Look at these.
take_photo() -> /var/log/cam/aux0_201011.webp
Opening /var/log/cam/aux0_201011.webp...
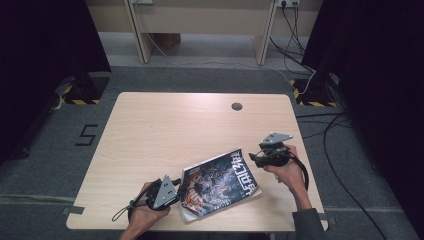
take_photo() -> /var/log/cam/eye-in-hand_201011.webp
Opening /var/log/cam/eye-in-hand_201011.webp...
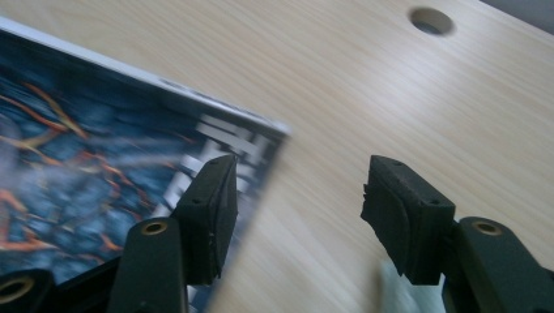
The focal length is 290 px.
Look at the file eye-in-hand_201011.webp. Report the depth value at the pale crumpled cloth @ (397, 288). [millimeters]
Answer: Its depth is about 165mm.
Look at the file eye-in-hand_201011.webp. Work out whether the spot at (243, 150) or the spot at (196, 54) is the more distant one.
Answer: The spot at (196, 54).
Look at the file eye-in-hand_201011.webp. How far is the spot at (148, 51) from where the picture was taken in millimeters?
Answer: Approximately 246mm.
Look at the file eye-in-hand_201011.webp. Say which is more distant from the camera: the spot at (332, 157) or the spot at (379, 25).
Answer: The spot at (379, 25) is farther.
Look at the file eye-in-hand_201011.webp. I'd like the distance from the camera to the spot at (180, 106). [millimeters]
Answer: 187mm or so.
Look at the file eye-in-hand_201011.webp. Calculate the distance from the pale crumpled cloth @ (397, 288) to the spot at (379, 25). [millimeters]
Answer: Roughly 252mm.
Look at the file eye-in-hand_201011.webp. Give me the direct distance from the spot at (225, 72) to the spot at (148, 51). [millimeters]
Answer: It comes to 71mm.
